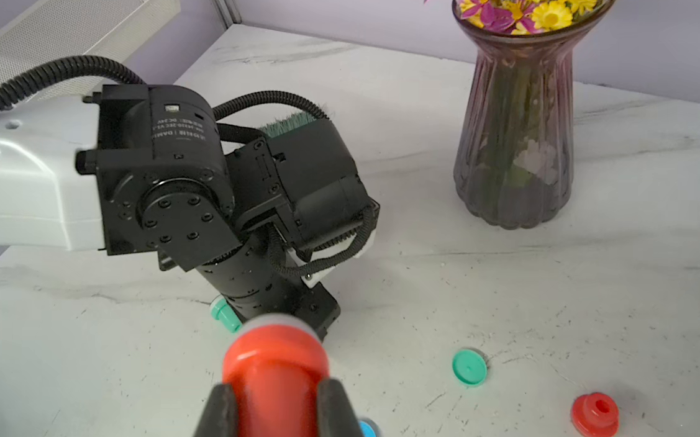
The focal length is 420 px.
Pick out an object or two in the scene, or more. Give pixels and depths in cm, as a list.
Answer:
- red plastic stamp (276, 424): 8.0 cm

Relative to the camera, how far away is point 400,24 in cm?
62.5

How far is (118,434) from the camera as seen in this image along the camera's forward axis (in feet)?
1.335

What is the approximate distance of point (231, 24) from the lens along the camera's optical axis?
815 mm

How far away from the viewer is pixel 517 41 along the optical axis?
28.6 centimetres

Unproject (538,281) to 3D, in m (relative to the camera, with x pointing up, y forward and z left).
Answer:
(-0.049, 0.422, -0.163)

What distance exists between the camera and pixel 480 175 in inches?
16.80

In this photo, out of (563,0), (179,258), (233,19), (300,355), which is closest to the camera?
(300,355)

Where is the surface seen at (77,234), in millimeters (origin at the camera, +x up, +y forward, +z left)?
(-7, 182, 131)

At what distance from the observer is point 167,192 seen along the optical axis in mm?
181

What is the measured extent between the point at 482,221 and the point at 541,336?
11.3 cm

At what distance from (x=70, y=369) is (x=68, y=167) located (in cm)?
39.8

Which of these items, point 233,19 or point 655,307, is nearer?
point 655,307

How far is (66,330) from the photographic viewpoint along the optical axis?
0.481 m

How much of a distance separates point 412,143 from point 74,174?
0.426 meters

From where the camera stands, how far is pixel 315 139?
0.811ft

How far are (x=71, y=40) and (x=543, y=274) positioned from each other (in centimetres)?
67.4

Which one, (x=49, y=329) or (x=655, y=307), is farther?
(x=49, y=329)
